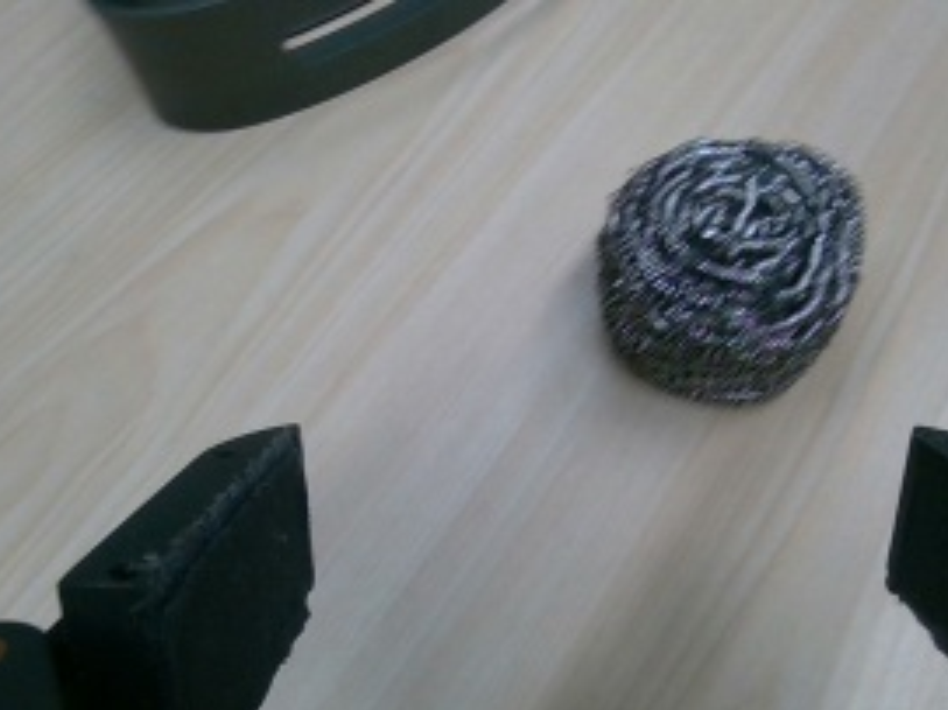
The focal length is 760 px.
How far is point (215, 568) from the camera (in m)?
0.073
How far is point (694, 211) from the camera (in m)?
0.160
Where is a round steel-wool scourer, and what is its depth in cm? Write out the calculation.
Location: (732, 232)
Edge pixels: (731, 141), (731, 403)
Span in the image = 403 - 141 = 262 px
Real span ~ 5.8 cm
Distance = focal length * real span / span in the image = 760 * 5.8 / 262 = 16.8 cm
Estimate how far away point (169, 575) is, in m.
0.066
